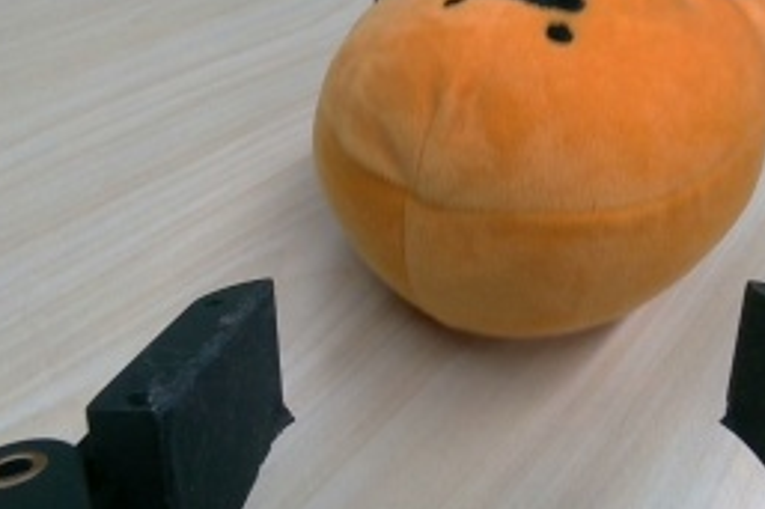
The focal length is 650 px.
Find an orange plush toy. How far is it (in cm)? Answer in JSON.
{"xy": [543, 120], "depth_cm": 13.6}
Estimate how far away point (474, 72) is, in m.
0.135
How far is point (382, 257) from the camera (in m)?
0.164
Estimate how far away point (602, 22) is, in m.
0.140
